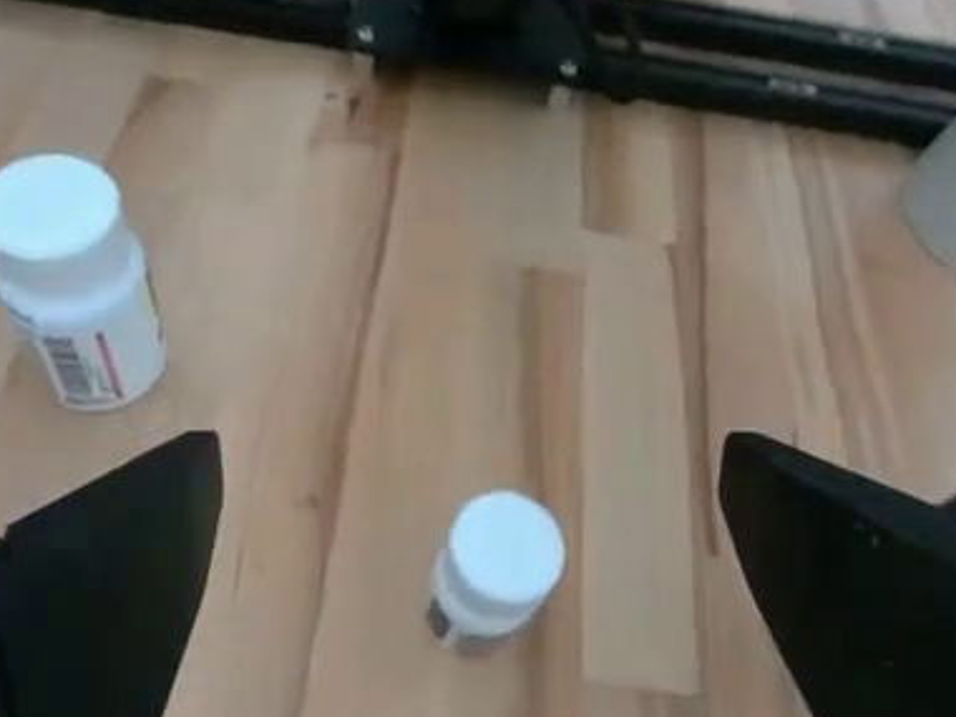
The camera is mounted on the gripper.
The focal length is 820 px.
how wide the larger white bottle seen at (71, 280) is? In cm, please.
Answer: 4.7cm
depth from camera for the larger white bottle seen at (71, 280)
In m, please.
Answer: 0.254m
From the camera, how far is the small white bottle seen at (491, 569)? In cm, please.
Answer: 22.8cm
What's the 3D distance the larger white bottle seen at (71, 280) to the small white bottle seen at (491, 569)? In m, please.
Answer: 0.155m
